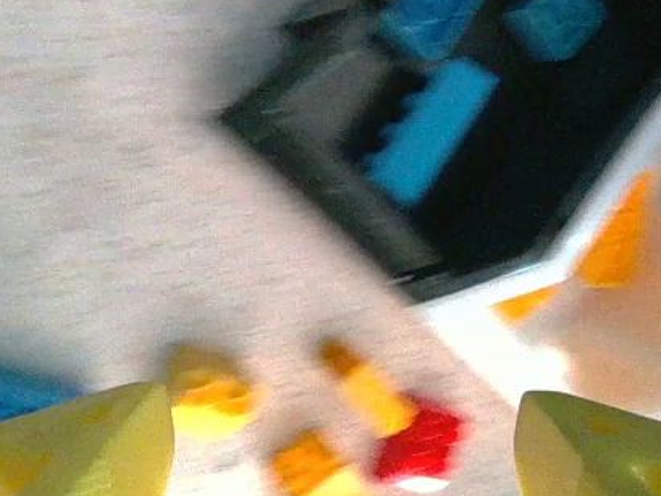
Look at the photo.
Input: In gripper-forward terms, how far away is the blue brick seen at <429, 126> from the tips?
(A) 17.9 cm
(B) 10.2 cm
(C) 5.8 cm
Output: (A)
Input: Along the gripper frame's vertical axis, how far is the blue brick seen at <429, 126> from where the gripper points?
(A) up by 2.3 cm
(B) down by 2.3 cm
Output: (B)
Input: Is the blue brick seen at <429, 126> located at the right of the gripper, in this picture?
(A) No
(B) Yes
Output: (B)
